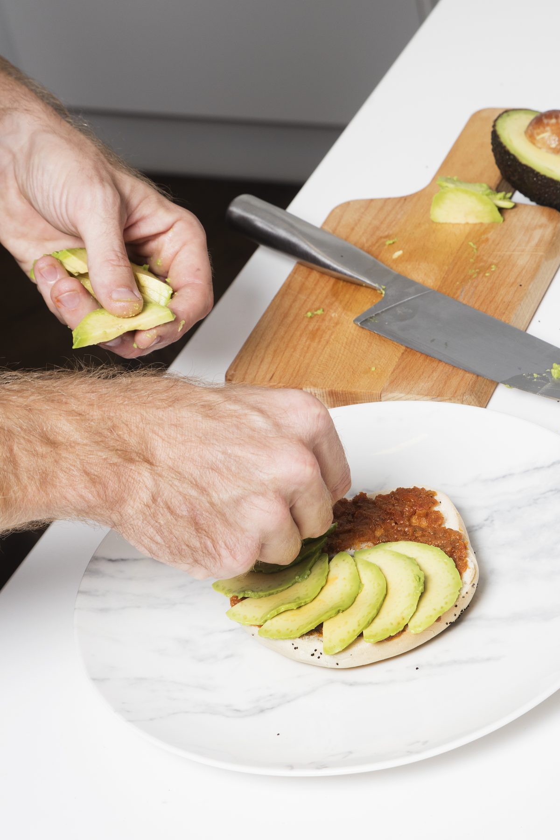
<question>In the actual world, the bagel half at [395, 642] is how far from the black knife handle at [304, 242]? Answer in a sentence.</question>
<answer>The Euclidean distance from the bagel half at [395, 642] to the black knife handle at [304, 242] measures 28.9 centimeters.</answer>
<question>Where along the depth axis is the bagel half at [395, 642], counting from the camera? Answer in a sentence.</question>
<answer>From where the picture was taken, the bagel half at [395, 642] is about 51.1 centimeters away.</answer>
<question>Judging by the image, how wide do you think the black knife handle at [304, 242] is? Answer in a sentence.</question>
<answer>The black knife handle at [304, 242] measures 2.2 centimeters across.</answer>
